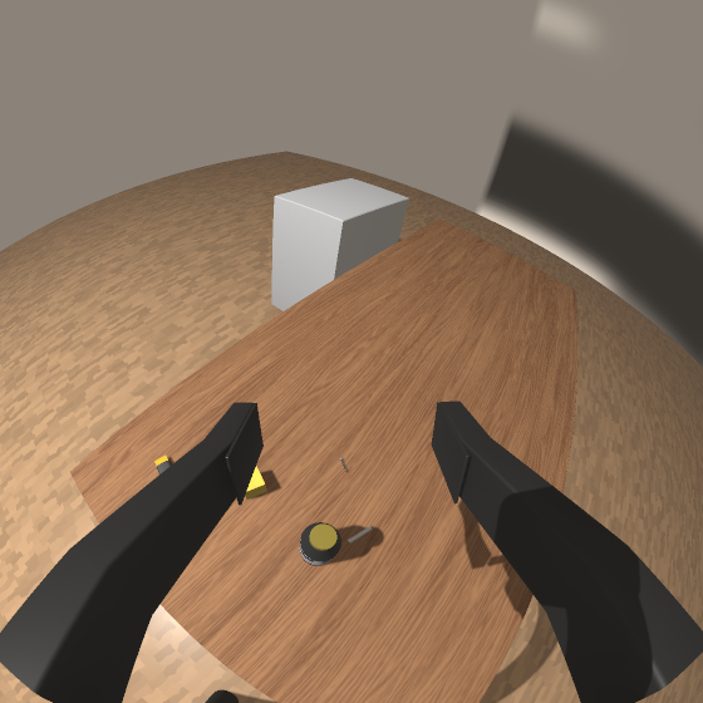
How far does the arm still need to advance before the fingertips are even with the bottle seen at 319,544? approximately 11.3 centimetres
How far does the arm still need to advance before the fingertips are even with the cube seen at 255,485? approximately 22.5 centimetres
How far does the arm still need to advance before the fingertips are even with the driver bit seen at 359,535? approximately 19.7 centimetres
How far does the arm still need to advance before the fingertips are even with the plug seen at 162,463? approximately 23.8 centimetres
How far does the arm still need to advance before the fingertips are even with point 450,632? approximately 6.1 centimetres
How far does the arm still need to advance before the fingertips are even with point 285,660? approximately 1.9 centimetres
